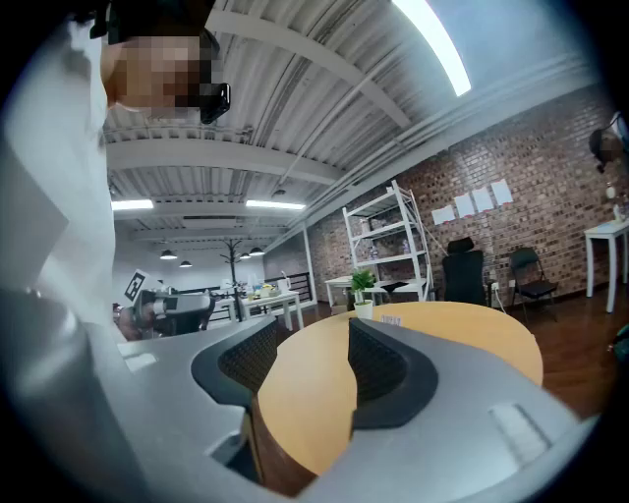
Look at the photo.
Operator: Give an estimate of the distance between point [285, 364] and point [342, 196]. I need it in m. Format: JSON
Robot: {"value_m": 3.43}
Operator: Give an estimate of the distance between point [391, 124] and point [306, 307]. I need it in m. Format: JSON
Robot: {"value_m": 4.68}
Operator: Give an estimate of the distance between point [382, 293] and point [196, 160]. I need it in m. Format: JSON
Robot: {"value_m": 3.63}
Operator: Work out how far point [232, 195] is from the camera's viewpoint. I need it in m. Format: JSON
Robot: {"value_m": 3.09}
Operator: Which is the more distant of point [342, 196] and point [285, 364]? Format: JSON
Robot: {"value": "point [342, 196]"}
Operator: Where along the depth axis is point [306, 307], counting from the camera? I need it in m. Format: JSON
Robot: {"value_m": 4.23}
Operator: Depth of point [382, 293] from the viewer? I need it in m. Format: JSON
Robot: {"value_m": 2.54}
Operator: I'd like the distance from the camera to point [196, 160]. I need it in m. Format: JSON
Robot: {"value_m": 1.49}
